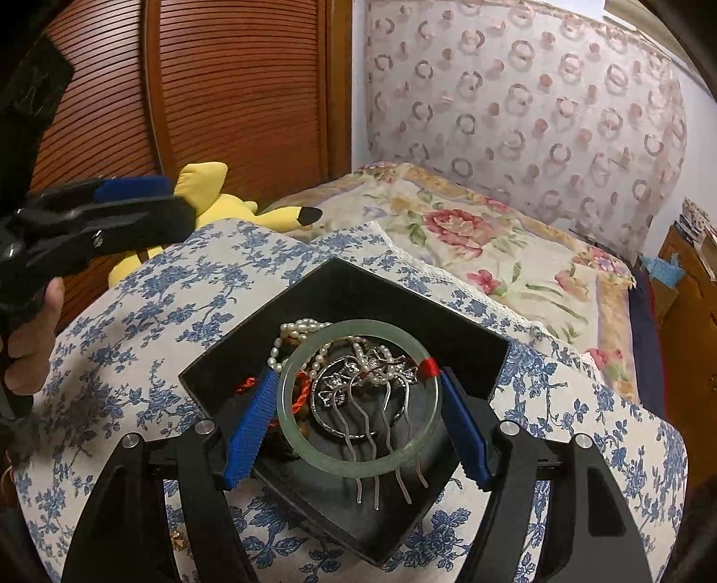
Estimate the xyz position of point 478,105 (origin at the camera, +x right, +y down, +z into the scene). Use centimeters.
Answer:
(77.5, -125.8, 130.0)

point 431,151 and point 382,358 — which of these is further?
point 431,151

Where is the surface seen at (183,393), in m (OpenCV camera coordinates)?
(-0.129, 0.068, 0.168)

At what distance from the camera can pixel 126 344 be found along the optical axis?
0.640 feet

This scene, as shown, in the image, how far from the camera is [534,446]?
5.9cm

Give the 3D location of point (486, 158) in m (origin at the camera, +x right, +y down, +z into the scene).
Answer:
(0.860, -0.953, 1.508)

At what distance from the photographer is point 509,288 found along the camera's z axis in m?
0.674

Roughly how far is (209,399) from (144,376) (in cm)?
9.9

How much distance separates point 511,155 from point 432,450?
6.155ft

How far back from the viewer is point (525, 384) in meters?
0.174

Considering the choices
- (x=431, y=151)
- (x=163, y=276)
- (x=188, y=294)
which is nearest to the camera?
(x=188, y=294)

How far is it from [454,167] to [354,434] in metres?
1.969

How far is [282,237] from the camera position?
1.029 ft

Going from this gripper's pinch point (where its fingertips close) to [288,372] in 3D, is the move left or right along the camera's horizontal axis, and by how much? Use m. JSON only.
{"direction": "left", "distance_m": 0.030}

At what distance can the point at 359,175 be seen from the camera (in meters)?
1.136

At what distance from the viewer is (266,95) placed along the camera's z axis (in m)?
0.730

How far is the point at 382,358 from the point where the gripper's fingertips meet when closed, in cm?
4.1

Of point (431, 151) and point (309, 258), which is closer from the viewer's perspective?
point (309, 258)

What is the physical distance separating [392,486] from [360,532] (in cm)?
3.3

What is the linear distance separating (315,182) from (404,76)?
118.1 centimetres

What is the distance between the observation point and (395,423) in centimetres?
15.1

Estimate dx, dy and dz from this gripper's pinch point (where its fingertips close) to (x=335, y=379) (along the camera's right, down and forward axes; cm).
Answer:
(-1.4, 1.0, 3.3)

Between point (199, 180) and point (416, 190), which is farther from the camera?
point (416, 190)

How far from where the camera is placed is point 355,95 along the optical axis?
5.417 ft

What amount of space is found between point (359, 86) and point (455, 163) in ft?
3.059

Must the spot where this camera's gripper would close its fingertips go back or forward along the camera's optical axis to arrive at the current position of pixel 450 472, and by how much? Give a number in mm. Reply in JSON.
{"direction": "back", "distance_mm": 38}

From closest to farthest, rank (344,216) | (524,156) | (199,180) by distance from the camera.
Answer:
(199,180), (344,216), (524,156)
